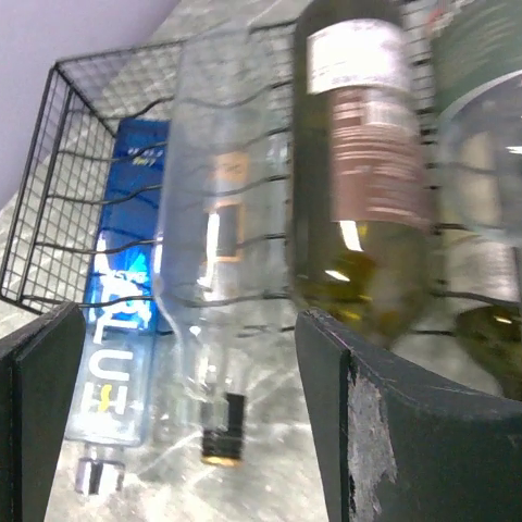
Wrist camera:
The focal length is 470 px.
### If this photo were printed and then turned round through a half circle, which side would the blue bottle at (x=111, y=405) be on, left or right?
Right.

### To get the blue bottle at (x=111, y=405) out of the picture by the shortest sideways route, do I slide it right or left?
Left.

